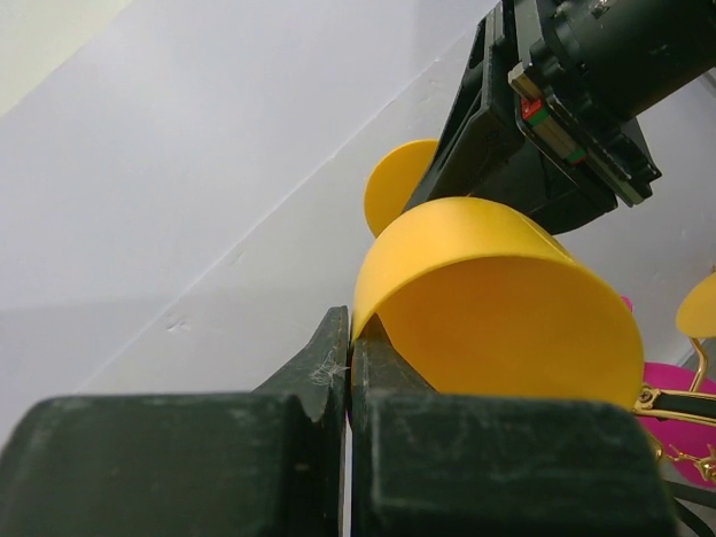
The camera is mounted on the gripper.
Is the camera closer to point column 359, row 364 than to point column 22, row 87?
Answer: yes
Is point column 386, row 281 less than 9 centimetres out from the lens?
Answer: no
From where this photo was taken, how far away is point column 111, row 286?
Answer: 61.9 centimetres
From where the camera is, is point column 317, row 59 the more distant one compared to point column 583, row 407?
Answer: yes
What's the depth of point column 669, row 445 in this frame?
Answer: 26.9 centimetres
